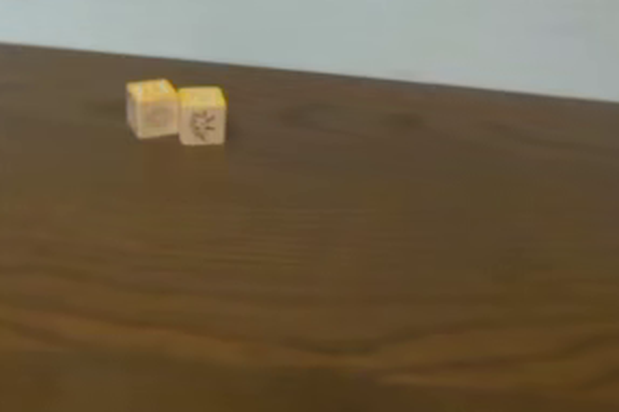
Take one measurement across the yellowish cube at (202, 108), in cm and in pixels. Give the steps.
Physical size ≈ 3.8 cm
Opposite edges: (202, 87), (202, 143)
Apparent size = 143 - 87 = 56 px
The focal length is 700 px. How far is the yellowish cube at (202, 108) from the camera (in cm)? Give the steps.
Distance from the camera = focal length × physical size / apparent size = 700 × 3.8 / 56 = 47.5 cm
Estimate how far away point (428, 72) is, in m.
0.600
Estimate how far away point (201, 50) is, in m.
0.599
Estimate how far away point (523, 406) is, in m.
0.310
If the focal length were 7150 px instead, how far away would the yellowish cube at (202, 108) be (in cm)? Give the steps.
Distance from the camera = focal length × physical size / apparent size = 7150 × 3.8 / 56 = 485.2 cm
